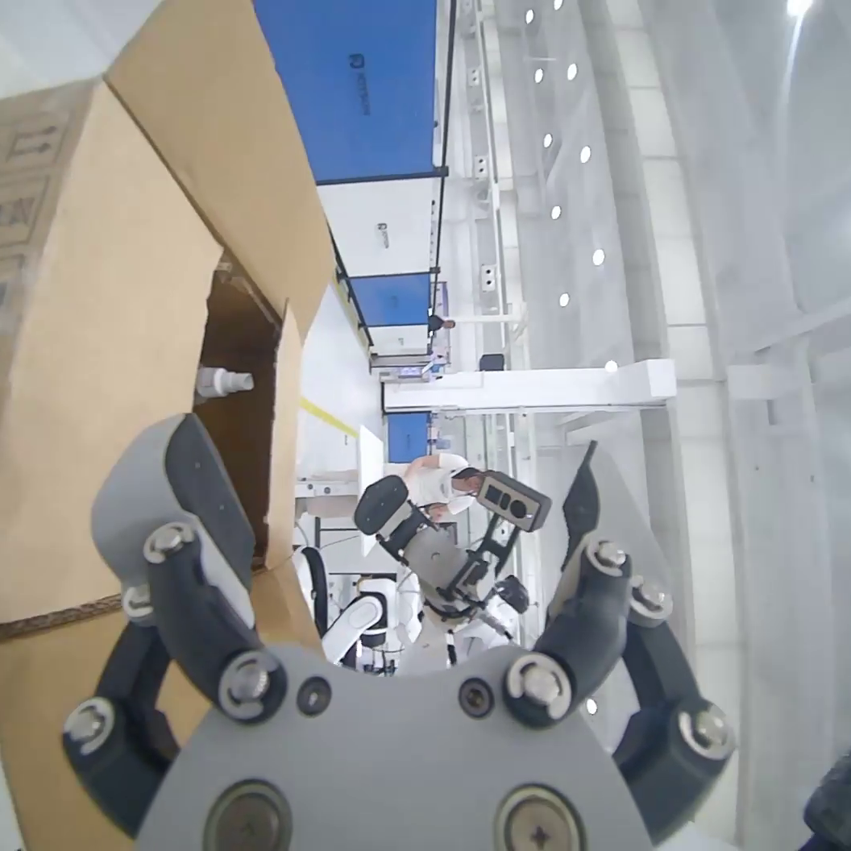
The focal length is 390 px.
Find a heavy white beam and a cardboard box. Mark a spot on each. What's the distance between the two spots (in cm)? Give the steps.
Heavy white beam: at (648, 382), depth ~ 421.7 cm
Cardboard box: at (53, 279), depth ~ 14.4 cm
Difference in the image plane ~ 296.8 cm
Depth difference = 421.7 - 14.4 = 407.3 cm
Straight-line distance = sqrt(difference in the image plane**2 + depth difference**2) = sqrt(296.8**2 + 407.3**2) = 504.0 cm
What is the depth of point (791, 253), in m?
3.090
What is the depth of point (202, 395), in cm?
34.5
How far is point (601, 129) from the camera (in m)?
4.711
